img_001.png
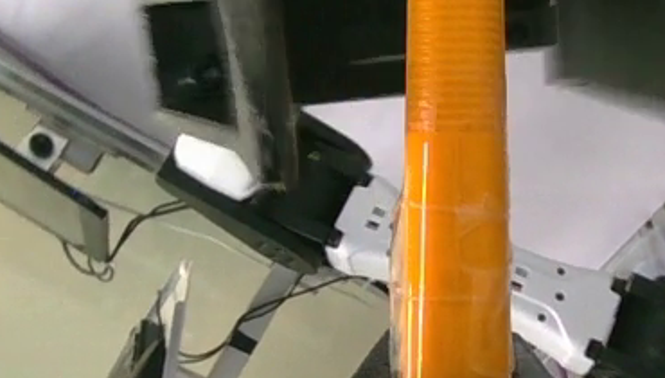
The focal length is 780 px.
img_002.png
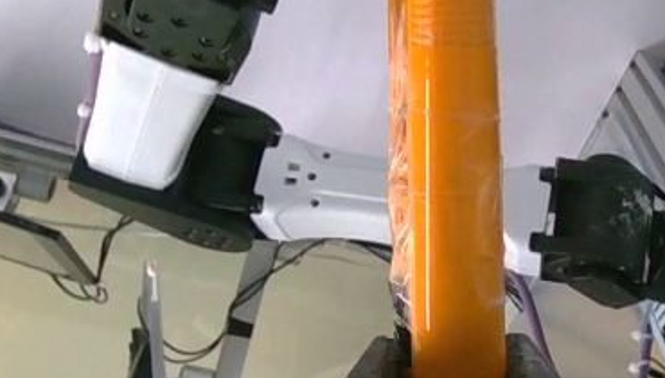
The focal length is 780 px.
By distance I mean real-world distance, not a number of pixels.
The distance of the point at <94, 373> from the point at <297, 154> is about 78 cm.
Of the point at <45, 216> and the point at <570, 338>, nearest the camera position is the point at <570, 338>.
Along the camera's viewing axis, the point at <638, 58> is 76 cm out.
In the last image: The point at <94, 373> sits 117 cm from the camera.
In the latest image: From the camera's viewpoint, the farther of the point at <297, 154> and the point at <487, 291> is the point at <297, 154>.
